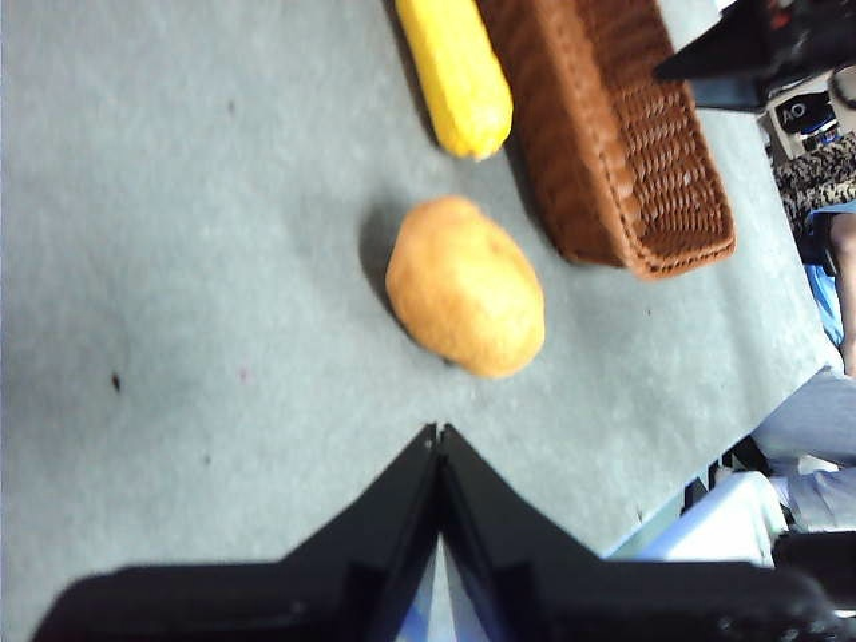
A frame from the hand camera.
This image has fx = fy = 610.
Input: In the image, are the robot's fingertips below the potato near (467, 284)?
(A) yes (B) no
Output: A
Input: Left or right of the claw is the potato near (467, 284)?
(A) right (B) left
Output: A
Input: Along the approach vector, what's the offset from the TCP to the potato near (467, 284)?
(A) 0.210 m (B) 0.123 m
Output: B
